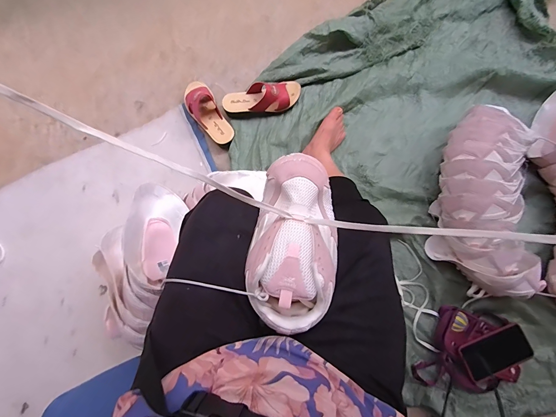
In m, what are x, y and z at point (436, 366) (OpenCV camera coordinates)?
(0.379, 0.379, 0.723)

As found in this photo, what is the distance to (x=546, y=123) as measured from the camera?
836mm

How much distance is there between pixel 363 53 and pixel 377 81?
0.351ft

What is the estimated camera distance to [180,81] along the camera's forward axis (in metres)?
0.928

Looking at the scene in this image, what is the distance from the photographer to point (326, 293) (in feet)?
1.339

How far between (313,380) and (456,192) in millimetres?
582

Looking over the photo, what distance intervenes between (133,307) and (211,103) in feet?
1.966

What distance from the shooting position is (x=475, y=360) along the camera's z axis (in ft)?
2.275

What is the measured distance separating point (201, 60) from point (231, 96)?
18.0cm

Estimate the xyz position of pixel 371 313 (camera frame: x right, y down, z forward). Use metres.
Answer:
(0.131, 0.148, 0.423)

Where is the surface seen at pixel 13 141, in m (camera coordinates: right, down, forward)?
(-0.781, -0.199, 0.892)

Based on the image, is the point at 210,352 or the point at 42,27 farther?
the point at 42,27

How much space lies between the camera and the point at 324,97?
896 millimetres

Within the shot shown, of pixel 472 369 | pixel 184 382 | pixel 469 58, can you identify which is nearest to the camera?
pixel 184 382

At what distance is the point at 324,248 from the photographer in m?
0.420

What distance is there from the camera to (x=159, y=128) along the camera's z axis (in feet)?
2.938

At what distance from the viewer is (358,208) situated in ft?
1.721

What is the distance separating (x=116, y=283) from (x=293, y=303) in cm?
34.6

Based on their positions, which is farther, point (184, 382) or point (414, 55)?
point (414, 55)

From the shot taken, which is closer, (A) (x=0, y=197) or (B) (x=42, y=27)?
(A) (x=0, y=197)

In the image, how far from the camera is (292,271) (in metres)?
0.395

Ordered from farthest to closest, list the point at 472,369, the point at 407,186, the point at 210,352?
1. the point at 407,186
2. the point at 472,369
3. the point at 210,352

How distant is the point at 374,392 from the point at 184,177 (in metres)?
0.689
